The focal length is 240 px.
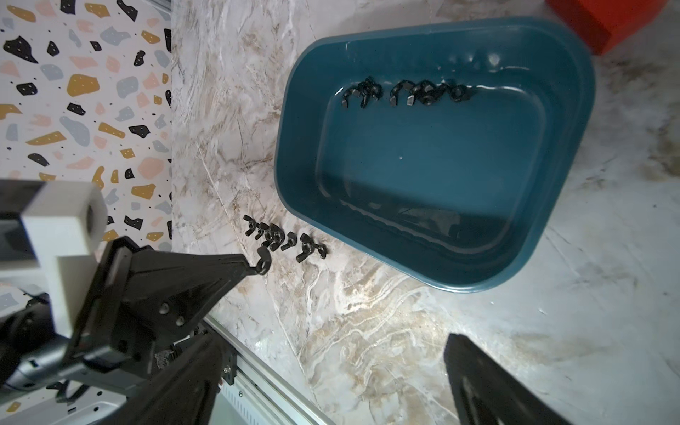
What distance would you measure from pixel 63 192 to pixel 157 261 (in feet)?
0.23

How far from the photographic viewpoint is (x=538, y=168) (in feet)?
0.58

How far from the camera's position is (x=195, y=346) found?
85 mm

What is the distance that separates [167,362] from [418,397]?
30.0 centimetres

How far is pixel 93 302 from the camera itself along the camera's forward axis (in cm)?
15.5

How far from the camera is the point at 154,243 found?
0.70 m

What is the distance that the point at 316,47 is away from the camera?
0.23 metres

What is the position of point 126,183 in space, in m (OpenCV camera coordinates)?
(-0.553, -0.069, 0.633)

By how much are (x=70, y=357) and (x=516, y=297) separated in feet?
1.01

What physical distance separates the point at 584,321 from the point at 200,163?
0.63 m

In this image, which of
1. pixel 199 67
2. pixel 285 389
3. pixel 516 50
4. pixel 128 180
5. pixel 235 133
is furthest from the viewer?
pixel 128 180

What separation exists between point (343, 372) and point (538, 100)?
1.091 ft

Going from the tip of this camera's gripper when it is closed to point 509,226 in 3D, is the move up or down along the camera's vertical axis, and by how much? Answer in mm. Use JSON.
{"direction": "up", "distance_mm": 39}

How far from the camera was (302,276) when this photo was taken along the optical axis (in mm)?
348

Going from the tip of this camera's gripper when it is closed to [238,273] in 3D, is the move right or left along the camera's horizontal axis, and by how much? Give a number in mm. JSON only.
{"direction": "left", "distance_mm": 80}

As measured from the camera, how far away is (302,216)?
0.25m

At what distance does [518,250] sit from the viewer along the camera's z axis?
0.467ft

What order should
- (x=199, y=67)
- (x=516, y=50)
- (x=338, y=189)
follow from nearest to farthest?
1. (x=516, y=50)
2. (x=338, y=189)
3. (x=199, y=67)

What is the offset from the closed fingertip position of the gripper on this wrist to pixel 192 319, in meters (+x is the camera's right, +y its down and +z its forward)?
(-0.115, 0.030, 0.096)

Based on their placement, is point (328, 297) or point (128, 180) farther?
point (128, 180)

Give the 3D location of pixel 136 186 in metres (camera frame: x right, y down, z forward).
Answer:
(-0.541, -0.062, 0.648)

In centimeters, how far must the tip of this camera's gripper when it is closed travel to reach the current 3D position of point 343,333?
23.2

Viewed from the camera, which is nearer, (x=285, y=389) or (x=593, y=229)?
(x=593, y=229)

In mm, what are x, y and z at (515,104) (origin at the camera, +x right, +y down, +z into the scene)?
(141, -78, 186)

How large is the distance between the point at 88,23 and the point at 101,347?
0.76 m

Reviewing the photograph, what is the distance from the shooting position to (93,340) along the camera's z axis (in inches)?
5.52

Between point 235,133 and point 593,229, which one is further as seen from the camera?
point 235,133
